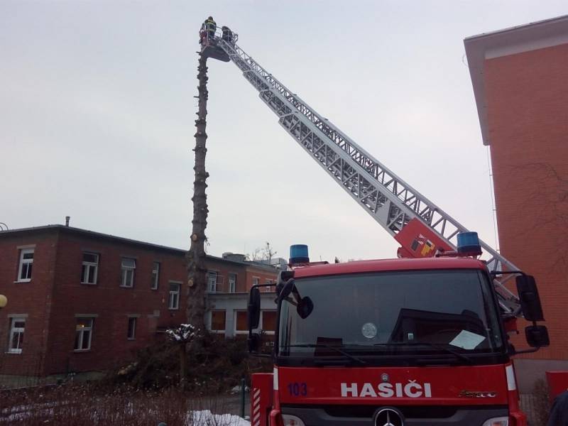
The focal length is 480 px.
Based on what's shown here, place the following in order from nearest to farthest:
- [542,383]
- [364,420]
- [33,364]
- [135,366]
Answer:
[364,420]
[542,383]
[135,366]
[33,364]

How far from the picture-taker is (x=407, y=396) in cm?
417

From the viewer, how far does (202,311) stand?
1673cm

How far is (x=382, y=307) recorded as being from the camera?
4652mm

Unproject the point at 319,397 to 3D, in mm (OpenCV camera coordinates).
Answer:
(332, 1707, 4430)

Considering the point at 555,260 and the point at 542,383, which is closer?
the point at 542,383

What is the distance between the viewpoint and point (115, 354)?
2283cm

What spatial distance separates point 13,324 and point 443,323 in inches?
848

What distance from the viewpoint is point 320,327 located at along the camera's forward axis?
4742mm

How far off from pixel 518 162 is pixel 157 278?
62.5 feet

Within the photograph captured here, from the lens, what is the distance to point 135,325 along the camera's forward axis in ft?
80.3

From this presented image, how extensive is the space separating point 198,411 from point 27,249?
57.3 ft

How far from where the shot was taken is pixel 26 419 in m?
6.68

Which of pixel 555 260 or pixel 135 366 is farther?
pixel 135 366

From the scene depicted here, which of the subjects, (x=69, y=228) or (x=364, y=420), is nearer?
(x=364, y=420)

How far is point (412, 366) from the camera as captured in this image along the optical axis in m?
4.25

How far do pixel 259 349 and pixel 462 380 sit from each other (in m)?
2.46

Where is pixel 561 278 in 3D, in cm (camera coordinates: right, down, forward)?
(756, 179, 1302)

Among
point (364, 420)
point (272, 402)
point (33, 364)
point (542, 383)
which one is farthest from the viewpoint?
point (33, 364)

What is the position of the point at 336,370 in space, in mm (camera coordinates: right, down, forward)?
(490, 1457, 4430)

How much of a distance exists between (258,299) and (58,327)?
58.8 feet

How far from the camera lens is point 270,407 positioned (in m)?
5.47

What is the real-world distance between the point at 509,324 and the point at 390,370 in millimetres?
2431
